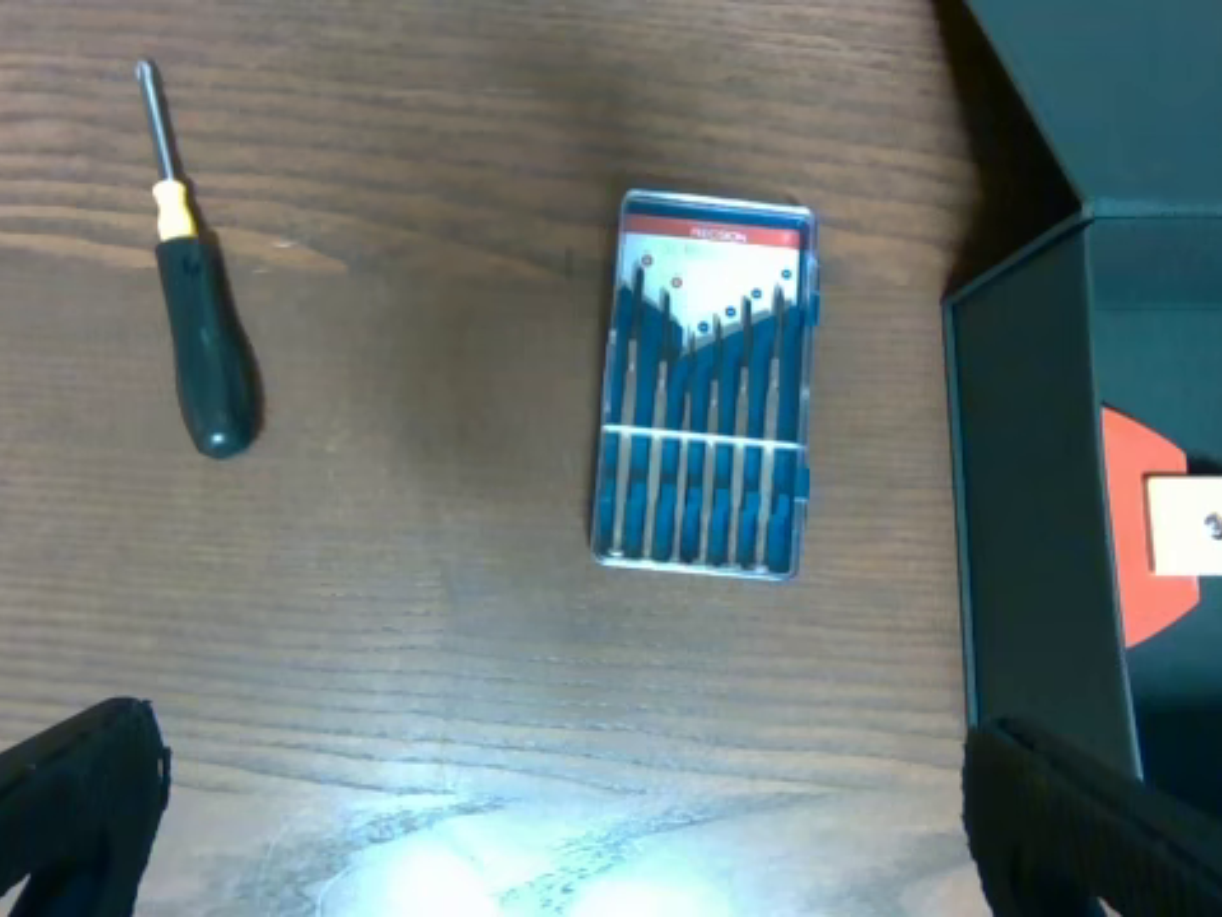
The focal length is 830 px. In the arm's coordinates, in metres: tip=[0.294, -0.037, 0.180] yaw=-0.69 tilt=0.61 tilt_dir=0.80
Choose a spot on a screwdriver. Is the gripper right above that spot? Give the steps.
Screwdriver: pixel (212, 345)
Spot straight below the gripper: (535, 640)
Error right in the image ≈ -0.109 m
Error up in the image ≈ 0.096 m
Image right, in the arm's axes = (cos(yaw), sin(yaw)) = (cos(-0.69), sin(-0.69)) = (0.771, -0.637)
Image up, in the arm's axes = (-sin(yaw), cos(yaw)) = (0.637, 0.771)
Move = error right · image right + error up · image up = -0.109 · (0.771, -0.637) + 0.096 · (0.637, 0.771) = (-0.023, 0.143) m
Goal = tip + move = (0.294, -0.037) + (-0.023, 0.143) = (0.271, 0.106) m
Length of the move = √((-0.023)² + 0.143²) = 0.145 m
Lined up (within 0.02 m)? 0.145 ≥ 0.02, so no
